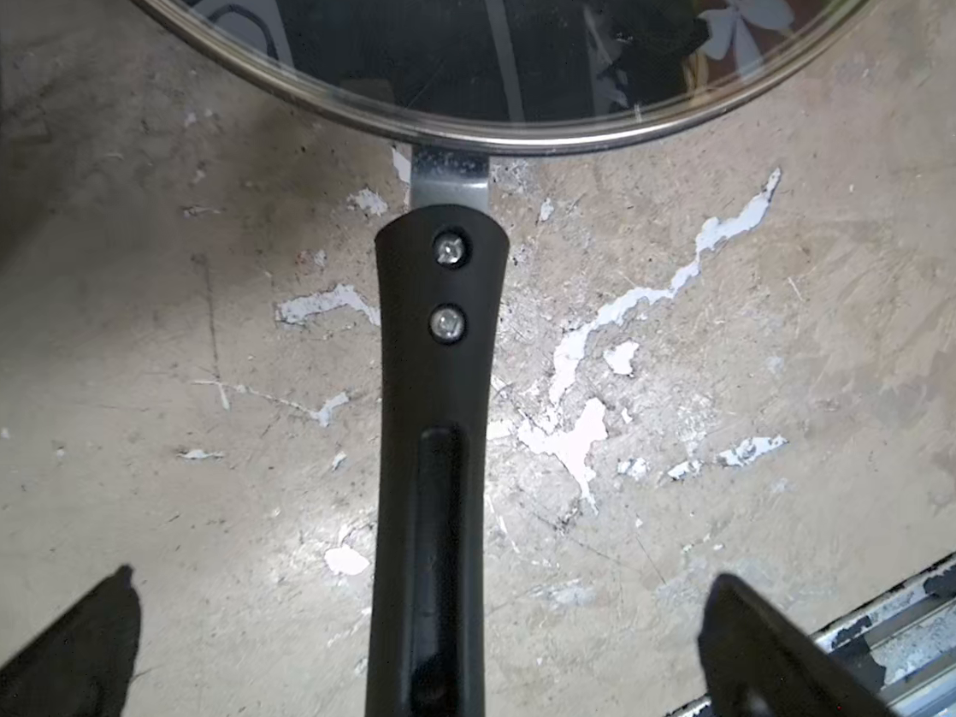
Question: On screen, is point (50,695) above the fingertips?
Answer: no

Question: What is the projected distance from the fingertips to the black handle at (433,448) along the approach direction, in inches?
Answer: 1.8

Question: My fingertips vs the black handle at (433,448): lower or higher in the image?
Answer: lower

